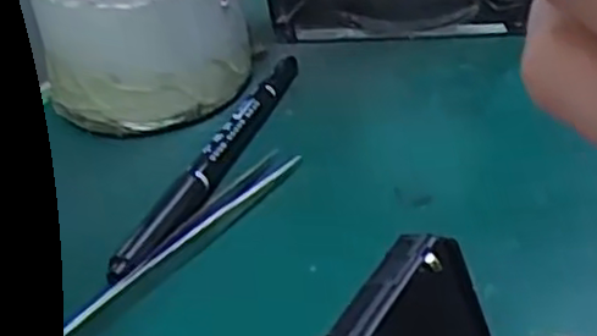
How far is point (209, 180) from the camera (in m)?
0.315
